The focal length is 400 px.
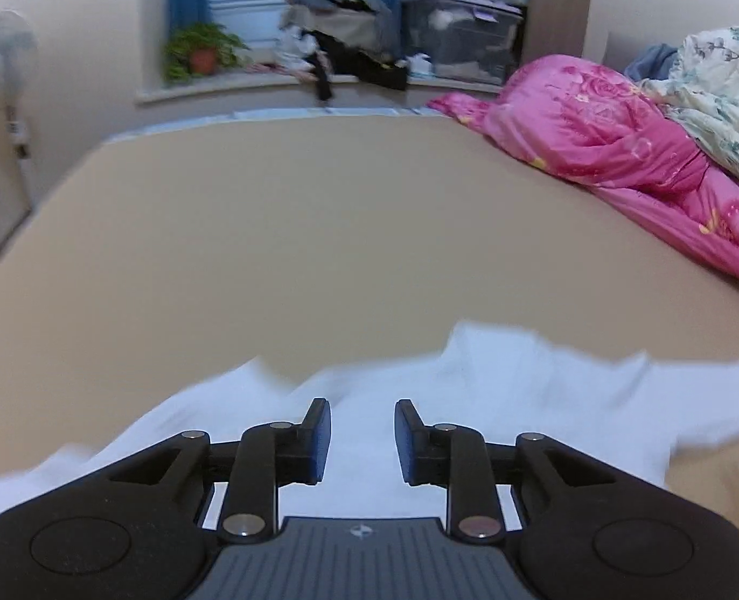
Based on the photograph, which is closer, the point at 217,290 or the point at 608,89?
the point at 217,290

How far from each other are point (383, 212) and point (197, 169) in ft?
1.033

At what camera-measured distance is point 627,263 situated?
1.497ft

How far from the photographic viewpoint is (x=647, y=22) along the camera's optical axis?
3.313 feet

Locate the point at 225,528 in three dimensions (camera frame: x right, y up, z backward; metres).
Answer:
(-0.024, -0.039, -0.057)

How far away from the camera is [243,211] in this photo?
46.4 centimetres

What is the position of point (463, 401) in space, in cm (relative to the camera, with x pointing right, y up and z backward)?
(6.3, -6.8, -26.0)

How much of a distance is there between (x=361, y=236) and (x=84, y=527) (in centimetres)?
40.3

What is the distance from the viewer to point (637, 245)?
0.507 meters

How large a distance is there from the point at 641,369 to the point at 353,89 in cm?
164.3

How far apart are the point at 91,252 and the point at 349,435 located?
1.212 feet

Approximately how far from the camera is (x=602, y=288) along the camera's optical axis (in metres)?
0.401

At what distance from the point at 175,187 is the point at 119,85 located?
1.359 meters

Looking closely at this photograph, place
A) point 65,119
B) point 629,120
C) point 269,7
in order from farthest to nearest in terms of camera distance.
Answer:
1. point 269,7
2. point 65,119
3. point 629,120

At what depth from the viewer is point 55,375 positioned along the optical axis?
0.816ft

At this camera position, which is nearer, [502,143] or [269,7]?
[502,143]

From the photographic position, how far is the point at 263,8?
1.783m

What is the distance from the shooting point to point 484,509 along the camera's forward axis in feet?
0.214

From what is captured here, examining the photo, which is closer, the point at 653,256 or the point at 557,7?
the point at 653,256

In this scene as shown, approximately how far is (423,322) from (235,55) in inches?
74.20

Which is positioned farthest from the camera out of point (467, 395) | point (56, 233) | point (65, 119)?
point (65, 119)

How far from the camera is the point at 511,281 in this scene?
0.395 metres

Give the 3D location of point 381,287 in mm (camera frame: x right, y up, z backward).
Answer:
(10, 12, -367)
